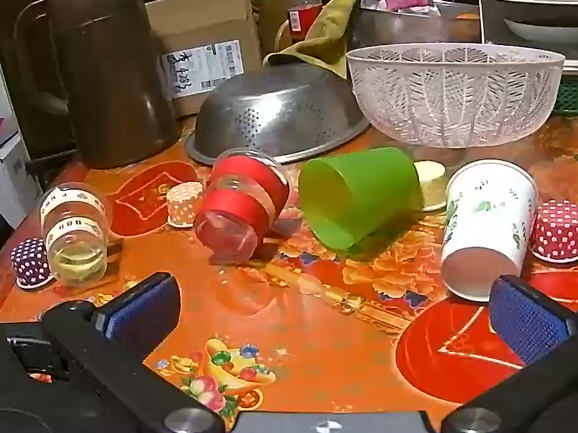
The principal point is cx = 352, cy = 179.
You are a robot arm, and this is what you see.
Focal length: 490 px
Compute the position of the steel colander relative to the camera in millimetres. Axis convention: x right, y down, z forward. -40, -59, 572
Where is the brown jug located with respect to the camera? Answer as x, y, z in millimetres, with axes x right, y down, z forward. -297, -139, 578
